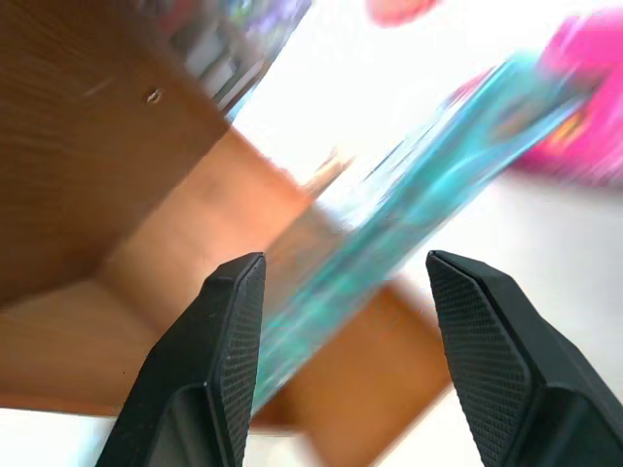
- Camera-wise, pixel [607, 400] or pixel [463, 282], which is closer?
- Pixel [607, 400].
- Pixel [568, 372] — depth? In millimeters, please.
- 60 mm.
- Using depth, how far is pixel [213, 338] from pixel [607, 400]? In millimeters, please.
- 64 mm.
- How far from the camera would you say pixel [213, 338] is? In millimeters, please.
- 67 mm.
